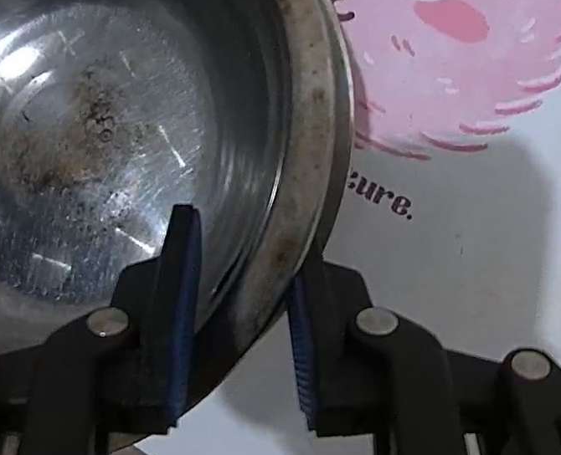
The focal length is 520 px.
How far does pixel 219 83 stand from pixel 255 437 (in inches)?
5.73

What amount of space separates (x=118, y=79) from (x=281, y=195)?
0.09 meters

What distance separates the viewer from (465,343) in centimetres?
18.9

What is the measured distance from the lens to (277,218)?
0.10m

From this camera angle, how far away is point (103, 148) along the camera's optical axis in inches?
6.45

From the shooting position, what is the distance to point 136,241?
16.2cm

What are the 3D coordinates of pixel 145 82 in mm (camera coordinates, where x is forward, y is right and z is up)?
(162, -45, 47)

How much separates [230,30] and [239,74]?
0.01 m

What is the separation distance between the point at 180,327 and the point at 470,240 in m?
0.13

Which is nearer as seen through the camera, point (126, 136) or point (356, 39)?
point (126, 136)

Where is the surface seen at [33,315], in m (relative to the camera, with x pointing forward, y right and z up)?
(0.164, -0.084, -0.035)

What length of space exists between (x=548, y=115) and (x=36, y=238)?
19.3 centimetres

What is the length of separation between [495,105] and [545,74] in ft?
0.08

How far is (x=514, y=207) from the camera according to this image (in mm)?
181

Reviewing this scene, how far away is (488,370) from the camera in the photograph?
7.9cm

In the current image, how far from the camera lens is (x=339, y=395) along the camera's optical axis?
75 millimetres

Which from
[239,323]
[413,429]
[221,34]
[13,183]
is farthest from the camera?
[13,183]

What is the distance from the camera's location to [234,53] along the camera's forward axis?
14.5 cm

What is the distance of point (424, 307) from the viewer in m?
0.19

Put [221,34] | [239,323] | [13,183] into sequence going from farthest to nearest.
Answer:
[13,183] → [221,34] → [239,323]

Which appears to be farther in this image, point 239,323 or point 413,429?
point 239,323

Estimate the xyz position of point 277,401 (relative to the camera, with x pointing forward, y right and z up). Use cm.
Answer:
(20.4, 0.0, -7.2)

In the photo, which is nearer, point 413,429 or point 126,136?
point 413,429
